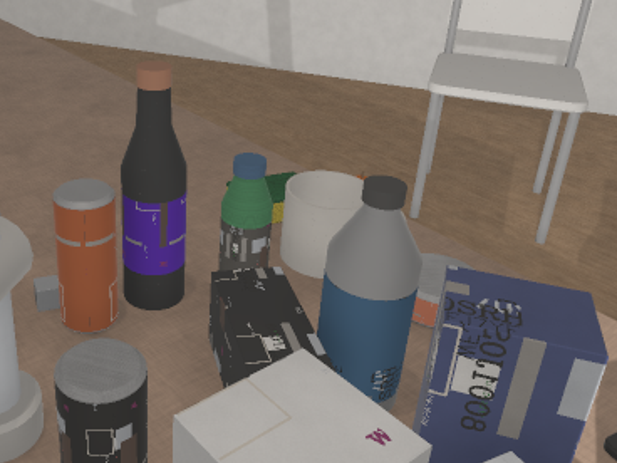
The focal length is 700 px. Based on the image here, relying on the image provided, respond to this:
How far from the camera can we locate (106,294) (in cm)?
60.1

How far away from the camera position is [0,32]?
146.6cm

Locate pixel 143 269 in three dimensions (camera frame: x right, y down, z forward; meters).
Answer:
(-0.153, 0.035, 0.633)

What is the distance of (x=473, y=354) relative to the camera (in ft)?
1.462

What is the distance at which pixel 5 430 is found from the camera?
0.468m

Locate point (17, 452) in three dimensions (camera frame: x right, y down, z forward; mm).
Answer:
(-207, 158, 483)

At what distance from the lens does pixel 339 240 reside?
1.727 feet

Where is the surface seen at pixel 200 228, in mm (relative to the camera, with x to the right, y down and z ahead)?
(-126, -3, 798)

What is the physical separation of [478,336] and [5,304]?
0.297m

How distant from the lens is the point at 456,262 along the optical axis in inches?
28.63

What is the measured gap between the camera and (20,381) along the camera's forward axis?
50.5 cm

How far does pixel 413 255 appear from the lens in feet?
1.714

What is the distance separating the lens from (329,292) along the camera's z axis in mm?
538
